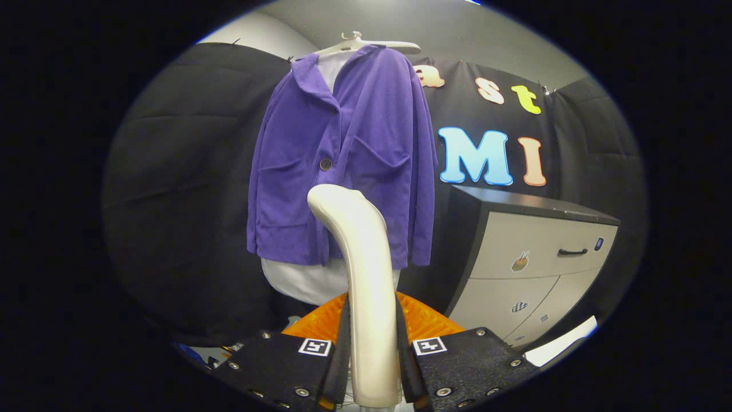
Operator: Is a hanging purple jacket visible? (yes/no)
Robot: Yes
